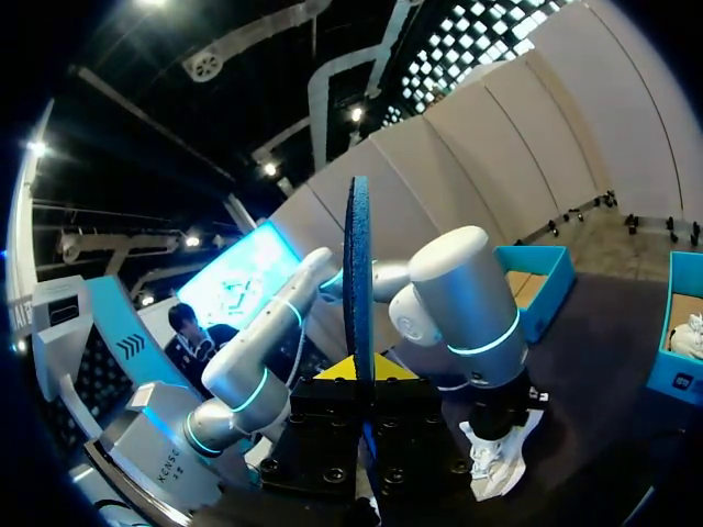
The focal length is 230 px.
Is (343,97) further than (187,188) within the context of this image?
Yes

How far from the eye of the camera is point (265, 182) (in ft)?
16.27

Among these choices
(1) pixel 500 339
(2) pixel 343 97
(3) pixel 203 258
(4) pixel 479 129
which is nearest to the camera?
(1) pixel 500 339

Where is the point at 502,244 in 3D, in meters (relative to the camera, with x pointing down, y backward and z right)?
(-0.296, -2.305, 1.536)

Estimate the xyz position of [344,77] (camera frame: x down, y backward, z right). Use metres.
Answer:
(-4.023, -3.563, -0.482)

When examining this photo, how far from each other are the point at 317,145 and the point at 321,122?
1.936 feet

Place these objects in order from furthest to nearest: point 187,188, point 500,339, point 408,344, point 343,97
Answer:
point 343,97
point 187,188
point 408,344
point 500,339

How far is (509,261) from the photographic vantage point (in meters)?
0.89

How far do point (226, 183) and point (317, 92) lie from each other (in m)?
2.92

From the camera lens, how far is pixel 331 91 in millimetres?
3830

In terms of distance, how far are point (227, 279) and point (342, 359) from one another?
4.652 ft

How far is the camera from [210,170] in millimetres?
3833

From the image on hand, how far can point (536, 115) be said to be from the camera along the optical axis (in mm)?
1441

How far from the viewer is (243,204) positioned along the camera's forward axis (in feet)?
16.17

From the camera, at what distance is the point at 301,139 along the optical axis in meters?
4.72

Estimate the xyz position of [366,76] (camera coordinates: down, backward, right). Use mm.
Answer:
(-4259, -3755, -25)

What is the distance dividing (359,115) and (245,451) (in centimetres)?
637.5

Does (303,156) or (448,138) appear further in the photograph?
(303,156)

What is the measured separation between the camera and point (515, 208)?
2.13 meters

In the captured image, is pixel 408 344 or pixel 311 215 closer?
pixel 408 344

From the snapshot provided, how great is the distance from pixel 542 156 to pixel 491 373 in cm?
261.3

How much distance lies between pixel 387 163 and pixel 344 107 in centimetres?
405.3

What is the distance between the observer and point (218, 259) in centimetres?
159.7
